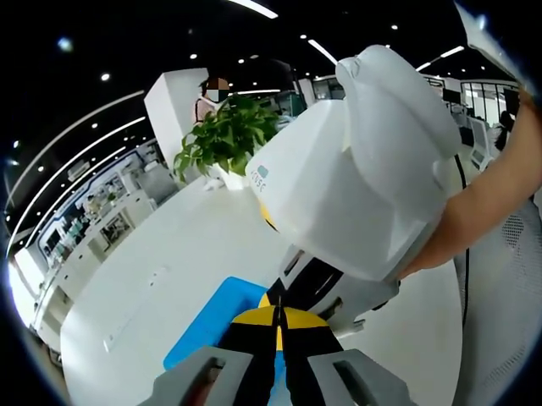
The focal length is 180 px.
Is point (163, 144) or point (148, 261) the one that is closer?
point (148, 261)

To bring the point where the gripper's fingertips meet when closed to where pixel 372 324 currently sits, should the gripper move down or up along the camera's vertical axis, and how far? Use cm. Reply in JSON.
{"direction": "down", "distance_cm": 7.5}

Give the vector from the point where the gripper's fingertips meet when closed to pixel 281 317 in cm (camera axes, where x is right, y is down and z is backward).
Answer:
(-0.2, 0.7, 1.1)

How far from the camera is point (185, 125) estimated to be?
223.6 cm

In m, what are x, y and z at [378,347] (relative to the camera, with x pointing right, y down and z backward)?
(0.117, 0.152, -0.144)

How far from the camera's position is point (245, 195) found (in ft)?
1.94

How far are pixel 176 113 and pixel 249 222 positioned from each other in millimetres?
2728

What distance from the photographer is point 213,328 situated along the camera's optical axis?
8.07 inches

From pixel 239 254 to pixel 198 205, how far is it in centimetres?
39.7

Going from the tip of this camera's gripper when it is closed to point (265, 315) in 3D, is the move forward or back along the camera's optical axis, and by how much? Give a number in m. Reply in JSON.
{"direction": "back", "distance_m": 0.024}

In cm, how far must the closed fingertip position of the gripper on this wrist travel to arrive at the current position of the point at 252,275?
20.0

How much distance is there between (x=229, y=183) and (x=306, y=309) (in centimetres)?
61.5

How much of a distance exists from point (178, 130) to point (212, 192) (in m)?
2.35

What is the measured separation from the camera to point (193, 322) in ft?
0.60

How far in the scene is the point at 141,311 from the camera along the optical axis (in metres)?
0.27

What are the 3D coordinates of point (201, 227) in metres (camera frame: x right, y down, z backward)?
(-0.236, 0.030, -0.500)

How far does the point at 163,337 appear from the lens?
0.709ft

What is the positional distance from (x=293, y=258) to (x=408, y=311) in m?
0.18

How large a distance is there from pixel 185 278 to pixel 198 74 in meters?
3.39

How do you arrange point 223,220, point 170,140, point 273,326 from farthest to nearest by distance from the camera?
1. point 170,140
2. point 223,220
3. point 273,326

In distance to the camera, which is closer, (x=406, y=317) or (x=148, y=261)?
(x=406, y=317)

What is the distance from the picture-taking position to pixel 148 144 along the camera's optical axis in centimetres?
376.7

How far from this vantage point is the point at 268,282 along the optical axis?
0.28 meters

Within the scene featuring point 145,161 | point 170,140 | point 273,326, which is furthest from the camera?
point 145,161

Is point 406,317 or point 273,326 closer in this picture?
point 273,326

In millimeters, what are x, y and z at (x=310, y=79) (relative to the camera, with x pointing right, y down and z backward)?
(960, -4356, -4271)

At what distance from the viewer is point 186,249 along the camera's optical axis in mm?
426
